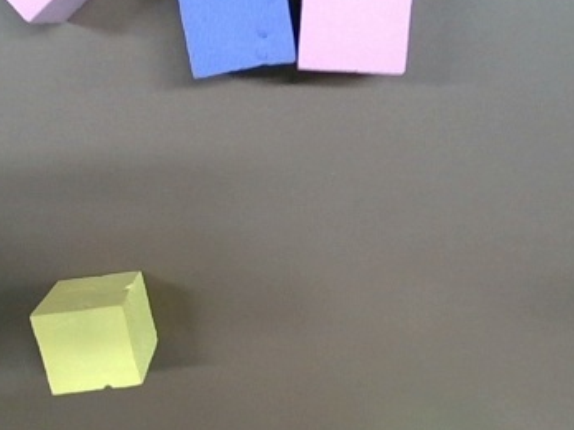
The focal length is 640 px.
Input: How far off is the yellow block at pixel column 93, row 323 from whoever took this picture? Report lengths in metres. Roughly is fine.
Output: 0.40
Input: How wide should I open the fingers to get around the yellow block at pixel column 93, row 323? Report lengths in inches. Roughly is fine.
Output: 3
